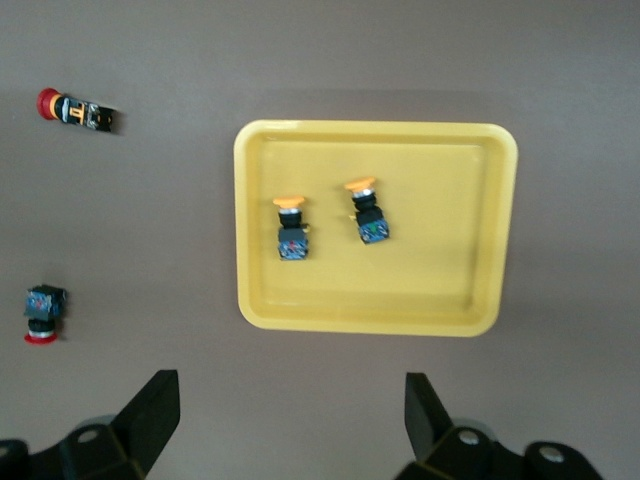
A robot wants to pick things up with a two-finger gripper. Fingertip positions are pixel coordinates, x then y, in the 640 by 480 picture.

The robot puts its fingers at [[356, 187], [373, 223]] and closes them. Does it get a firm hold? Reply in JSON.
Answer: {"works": false, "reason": "too_narrow"}

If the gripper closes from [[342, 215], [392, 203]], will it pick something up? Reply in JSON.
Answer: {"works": true}

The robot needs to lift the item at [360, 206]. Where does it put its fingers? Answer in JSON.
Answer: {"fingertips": [[346, 215], [387, 203]]}

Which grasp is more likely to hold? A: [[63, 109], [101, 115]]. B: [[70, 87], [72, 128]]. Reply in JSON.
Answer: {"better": "B", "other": "too_narrow"}

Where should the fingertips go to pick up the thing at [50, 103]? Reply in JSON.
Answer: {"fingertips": [[80, 132], [84, 91]]}

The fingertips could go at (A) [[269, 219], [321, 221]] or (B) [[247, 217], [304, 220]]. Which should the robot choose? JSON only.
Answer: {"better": "A", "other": "blocked"}

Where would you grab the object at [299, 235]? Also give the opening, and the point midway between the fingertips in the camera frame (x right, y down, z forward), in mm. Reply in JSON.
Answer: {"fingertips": [[273, 228], [317, 225]], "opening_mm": 58, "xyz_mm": [-35, -19, 501]}

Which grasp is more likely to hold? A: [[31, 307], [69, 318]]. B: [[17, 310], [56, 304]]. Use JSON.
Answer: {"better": "A", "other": "finger_hits_object"}

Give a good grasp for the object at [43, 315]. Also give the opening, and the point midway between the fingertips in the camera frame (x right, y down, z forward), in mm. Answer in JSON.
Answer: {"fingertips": [[23, 303], [79, 316]], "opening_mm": 83, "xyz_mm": [-387, 98, 548]}

